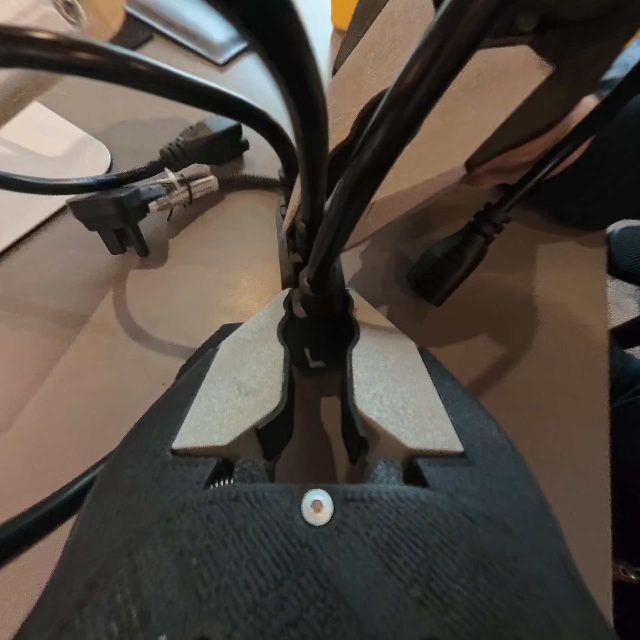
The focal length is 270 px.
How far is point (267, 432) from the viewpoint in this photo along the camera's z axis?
69 mm

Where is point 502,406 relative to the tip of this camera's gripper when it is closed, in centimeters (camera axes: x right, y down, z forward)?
(11.7, 7.0, 1.9)

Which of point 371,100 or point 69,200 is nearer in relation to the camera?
point 371,100

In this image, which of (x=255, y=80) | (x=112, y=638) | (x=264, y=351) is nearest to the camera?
(x=112, y=638)

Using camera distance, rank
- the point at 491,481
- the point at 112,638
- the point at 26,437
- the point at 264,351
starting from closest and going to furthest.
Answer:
1. the point at 112,638
2. the point at 491,481
3. the point at 264,351
4. the point at 26,437

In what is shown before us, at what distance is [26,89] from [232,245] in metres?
0.123

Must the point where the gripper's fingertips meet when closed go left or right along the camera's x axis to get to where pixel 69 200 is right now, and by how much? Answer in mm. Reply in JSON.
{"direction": "left", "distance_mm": 149}

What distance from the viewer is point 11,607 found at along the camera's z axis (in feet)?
0.415

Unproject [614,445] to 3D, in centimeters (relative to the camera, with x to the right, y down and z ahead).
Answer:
(29.7, 12.7, 27.1)

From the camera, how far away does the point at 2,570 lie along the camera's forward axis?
131 mm

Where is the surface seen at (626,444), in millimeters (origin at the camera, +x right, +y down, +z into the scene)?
(301, 122, 264)

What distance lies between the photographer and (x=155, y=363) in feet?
0.556

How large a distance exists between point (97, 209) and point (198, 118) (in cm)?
14.6

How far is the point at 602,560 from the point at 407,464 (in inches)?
7.19

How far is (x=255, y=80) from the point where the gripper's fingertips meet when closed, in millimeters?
260

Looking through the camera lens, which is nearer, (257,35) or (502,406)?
(257,35)

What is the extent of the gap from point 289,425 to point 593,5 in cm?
16.1

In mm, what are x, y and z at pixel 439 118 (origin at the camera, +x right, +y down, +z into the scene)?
(43, -73, 97)

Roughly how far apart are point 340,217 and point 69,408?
0.628 ft

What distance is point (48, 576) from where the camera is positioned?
0.430ft

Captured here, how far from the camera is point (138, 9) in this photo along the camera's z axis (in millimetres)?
284

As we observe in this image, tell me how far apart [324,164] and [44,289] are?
0.714ft

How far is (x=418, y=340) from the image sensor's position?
184 mm

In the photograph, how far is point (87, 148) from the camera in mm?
223

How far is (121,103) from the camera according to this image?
247mm

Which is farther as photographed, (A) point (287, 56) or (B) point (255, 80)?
(B) point (255, 80)

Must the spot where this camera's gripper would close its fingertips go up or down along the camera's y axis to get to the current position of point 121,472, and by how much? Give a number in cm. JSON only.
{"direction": "down", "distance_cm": 4.8}
